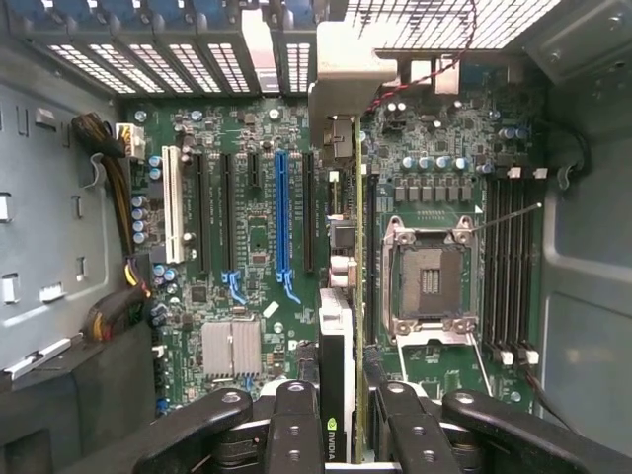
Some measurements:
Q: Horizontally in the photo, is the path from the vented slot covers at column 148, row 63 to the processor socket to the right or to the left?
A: right
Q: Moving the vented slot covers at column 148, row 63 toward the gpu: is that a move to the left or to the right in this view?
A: right
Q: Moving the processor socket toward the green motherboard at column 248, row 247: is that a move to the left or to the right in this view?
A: left
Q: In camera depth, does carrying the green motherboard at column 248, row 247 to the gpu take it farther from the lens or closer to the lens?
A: closer
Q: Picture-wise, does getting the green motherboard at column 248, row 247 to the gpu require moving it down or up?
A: down
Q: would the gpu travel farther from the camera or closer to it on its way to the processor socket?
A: farther
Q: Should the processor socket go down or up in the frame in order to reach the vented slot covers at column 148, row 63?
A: up
